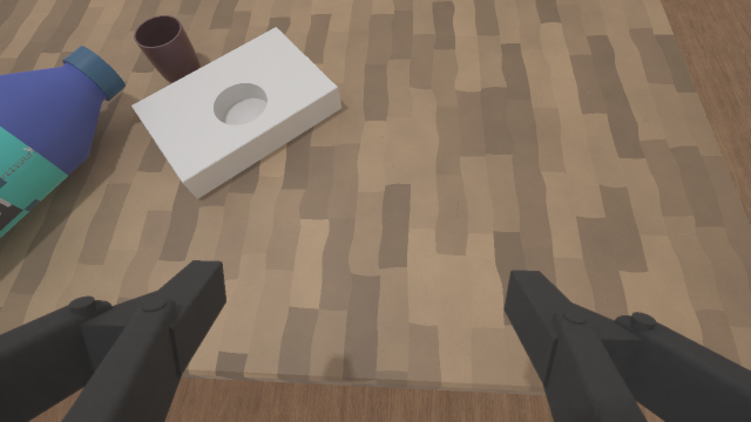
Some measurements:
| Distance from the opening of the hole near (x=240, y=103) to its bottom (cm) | 1.3 |
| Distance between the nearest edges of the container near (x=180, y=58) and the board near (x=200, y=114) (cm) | 1.7 |
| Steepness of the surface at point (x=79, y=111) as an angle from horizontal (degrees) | 81 |
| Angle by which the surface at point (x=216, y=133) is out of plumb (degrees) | 90 |
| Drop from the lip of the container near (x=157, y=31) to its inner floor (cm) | 2.9 |
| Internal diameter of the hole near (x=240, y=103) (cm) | 3.3 |
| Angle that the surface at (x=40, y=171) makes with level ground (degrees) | 88 |
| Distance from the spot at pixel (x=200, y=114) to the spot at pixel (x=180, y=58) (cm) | 5.3 |
